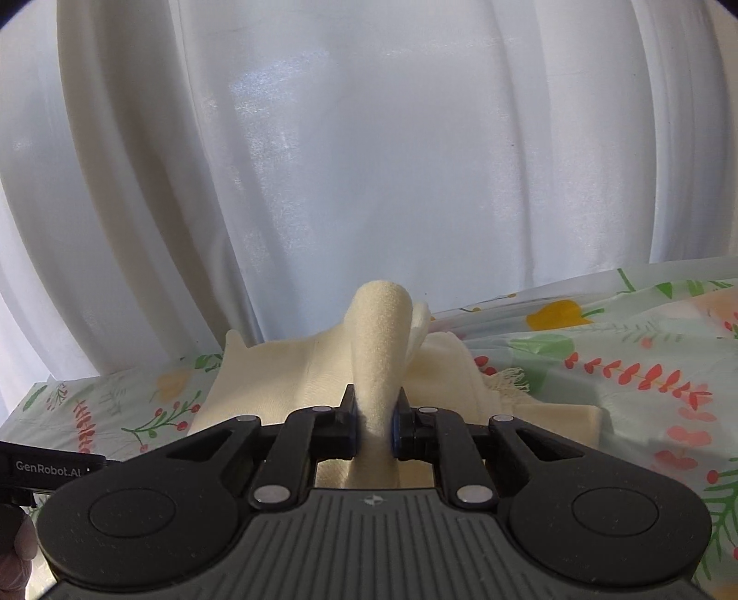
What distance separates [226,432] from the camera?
79 mm

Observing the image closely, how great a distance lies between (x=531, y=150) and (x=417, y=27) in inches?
6.41

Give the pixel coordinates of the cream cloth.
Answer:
(378, 333)

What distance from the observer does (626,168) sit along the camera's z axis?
27.3 cm

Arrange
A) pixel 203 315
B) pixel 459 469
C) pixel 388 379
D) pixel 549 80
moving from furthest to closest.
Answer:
pixel 203 315, pixel 549 80, pixel 388 379, pixel 459 469

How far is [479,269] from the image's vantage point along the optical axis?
370 millimetres

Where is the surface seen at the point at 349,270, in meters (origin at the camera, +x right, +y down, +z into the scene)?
(-0.026, -0.047, 0.374)

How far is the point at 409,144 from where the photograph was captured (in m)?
0.297

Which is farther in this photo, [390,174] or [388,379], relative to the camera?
[390,174]

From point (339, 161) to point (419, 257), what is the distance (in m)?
0.132

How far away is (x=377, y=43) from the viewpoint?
24.2cm

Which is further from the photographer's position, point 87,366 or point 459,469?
point 87,366

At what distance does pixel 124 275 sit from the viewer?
33.6 cm

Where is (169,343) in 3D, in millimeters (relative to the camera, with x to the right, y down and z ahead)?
(-269, 40, 398)

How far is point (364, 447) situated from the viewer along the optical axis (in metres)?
0.105

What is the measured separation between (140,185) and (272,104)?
6.81 inches

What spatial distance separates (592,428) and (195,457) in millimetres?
210

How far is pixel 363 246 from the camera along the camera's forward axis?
1.181 feet
